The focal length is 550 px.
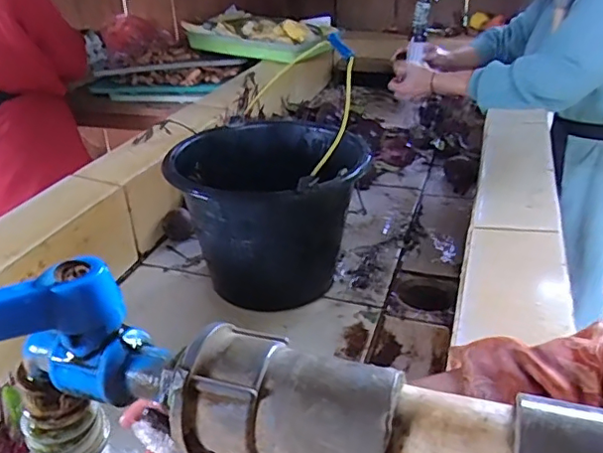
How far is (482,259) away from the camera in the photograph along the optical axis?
0.621 m

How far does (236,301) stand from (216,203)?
0.175 m

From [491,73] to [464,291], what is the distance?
689 mm

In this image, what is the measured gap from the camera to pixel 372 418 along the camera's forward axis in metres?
0.143

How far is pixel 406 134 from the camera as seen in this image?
4.285ft

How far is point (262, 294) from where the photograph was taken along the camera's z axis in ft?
2.523

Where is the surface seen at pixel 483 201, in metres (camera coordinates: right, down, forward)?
(0.234, -0.033, 0.732)

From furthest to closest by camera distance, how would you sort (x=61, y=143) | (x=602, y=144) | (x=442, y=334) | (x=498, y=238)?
1. (x=61, y=143)
2. (x=602, y=144)
3. (x=442, y=334)
4. (x=498, y=238)

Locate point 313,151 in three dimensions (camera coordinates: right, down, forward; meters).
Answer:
(0.018, -0.114, 0.849)

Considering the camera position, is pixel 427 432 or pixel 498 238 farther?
pixel 498 238

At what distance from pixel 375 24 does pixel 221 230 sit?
4.386 ft

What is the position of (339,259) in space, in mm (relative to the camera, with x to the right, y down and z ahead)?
(61, 54, 906)

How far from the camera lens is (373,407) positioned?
144 mm

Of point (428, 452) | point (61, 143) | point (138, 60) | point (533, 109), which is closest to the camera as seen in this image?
point (428, 452)

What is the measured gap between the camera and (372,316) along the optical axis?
2.529ft

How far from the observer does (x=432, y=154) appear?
1202 millimetres

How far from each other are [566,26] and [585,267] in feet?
1.625

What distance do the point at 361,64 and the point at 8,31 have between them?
101.8 cm

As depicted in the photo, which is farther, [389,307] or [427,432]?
[389,307]

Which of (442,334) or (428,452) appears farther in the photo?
(442,334)

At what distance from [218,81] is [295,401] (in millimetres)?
1524

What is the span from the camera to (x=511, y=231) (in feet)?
2.195

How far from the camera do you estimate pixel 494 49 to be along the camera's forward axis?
1.375 metres
